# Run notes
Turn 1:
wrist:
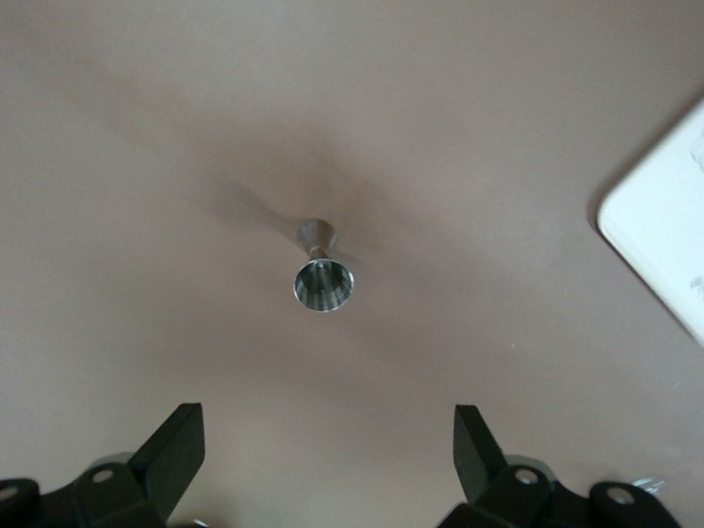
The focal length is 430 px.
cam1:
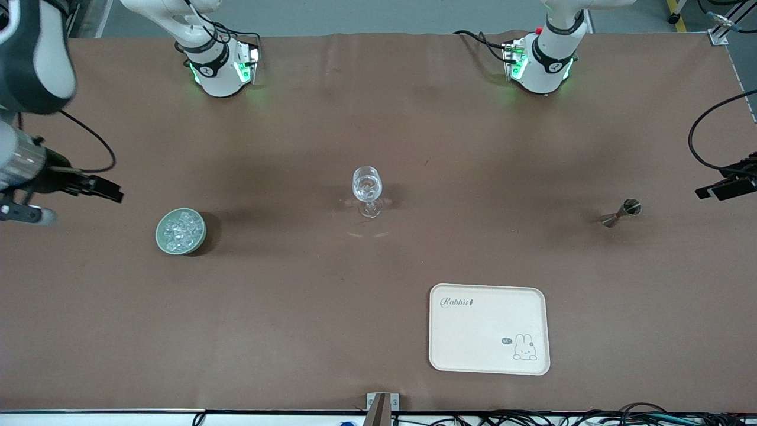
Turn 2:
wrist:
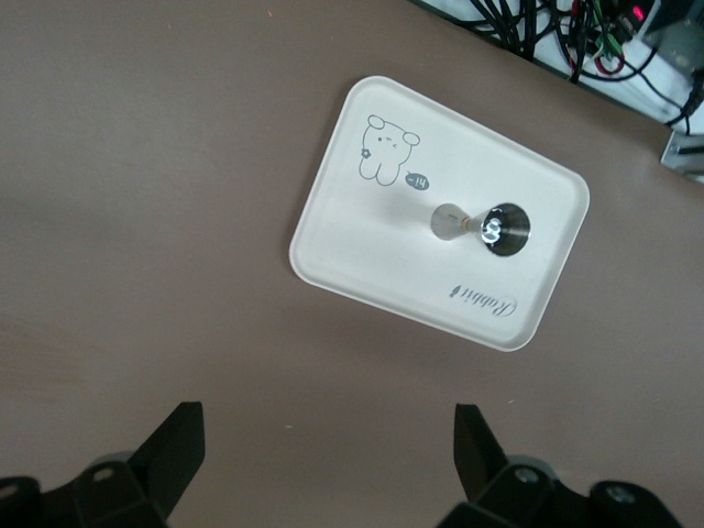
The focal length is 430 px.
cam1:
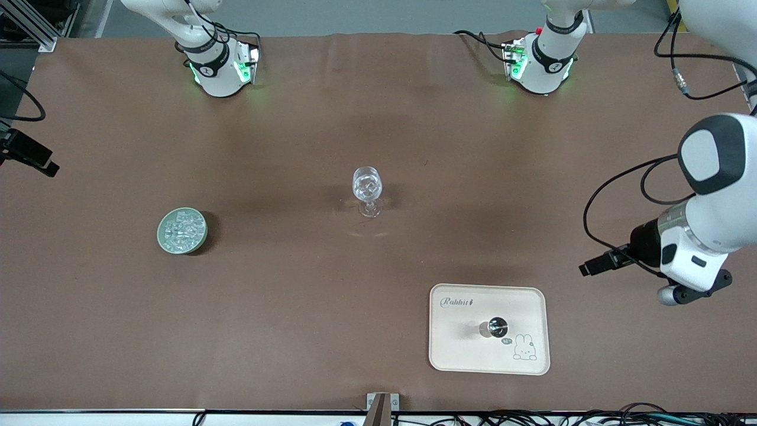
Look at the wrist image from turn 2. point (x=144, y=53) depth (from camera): 384 mm
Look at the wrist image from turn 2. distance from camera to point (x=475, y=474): 123 mm
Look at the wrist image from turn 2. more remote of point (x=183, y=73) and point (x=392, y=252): Point (x=392, y=252)
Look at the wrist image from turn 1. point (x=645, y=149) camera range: 451 mm
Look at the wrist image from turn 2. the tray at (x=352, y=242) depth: 452 mm
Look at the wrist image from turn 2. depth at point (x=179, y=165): 406 mm
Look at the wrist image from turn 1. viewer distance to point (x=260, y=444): 547 mm
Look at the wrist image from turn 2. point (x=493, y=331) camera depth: 506 mm
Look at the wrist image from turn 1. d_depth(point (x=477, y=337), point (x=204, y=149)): 127 mm
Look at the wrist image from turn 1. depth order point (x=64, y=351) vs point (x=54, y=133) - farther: Point (x=64, y=351)
